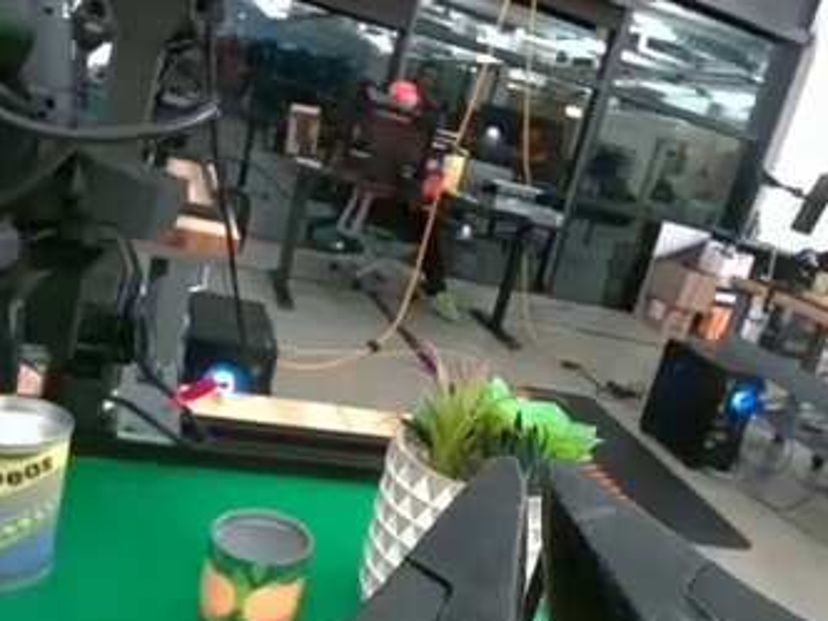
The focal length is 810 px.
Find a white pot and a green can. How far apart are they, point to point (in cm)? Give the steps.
White pot: pixel (417, 492), depth ~ 50.9 cm
Green can: pixel (263, 544), depth ~ 49.8 cm
Gap across the image ~ 9.9 cm
Depth gap = 50.9 - 49.8 = 1.1 cm
Total distance = sqrt(gap across the image**2 + depth gap**2) = sqrt(9.9**2 + 1.1**2) = 10.0 cm
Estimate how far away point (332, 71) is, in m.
4.286
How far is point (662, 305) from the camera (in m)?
5.455
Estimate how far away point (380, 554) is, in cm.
53.8
